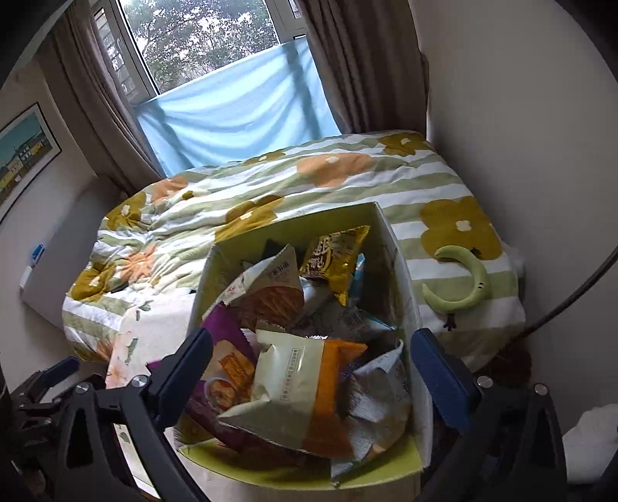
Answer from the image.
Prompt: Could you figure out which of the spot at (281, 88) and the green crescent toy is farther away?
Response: the spot at (281, 88)

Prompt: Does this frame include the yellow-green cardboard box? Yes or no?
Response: yes

